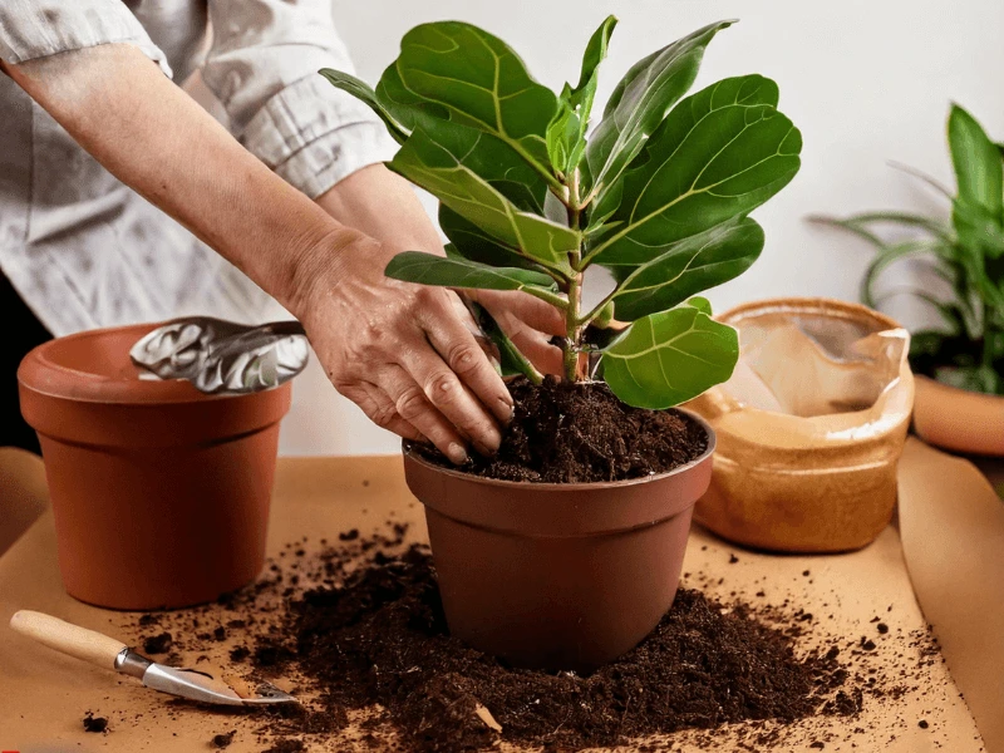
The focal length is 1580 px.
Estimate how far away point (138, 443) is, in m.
1.100
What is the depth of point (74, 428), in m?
1.099
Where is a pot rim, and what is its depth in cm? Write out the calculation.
Location: (575, 485)
Edge pixels: (409, 459), (713, 452)
Size in pixels = √((713 − 409)² + (459 − 452)²) = 304 px
Physical size ≈ 18.4 cm
Depth = focal length × physical size ÷ size in pixels = 1580 × 18.4 ÷ 304 = 95.6 cm
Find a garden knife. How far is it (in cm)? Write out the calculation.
Location: (136, 663)
Edge pixels: (10, 620), (296, 700)
Size in pixels = √((296 − 10)² + (700 − 620)²) = 297 px
Physical size ≈ 19.1 cm
Depth = focal length × physical size ÷ size in pixels = 1580 × 19.1 ÷ 297 = 101.6 cm
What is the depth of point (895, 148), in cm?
162.1
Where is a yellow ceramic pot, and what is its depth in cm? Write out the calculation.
Location: (808, 427)
Edge pixels: (778, 550), (836, 301)
Size in pixels = √((836 − 778)² + (550 − 301)²) = 256 px
Physical size ≈ 20.2 cm
Depth = focal length × physical size ÷ size in pixels = 1580 × 20.2 ÷ 256 = 124.7 cm
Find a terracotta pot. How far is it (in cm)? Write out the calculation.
Location: (557, 559)
Edge pixels: (437, 564), (683, 554)
Size in pixels = √((683 − 437)² + (564 − 554)²) = 246 px
Physical size ≈ 15.5 cm
Depth = focal length × physical size ÷ size in pixels = 1580 × 15.5 ÷ 246 = 99.6 cm
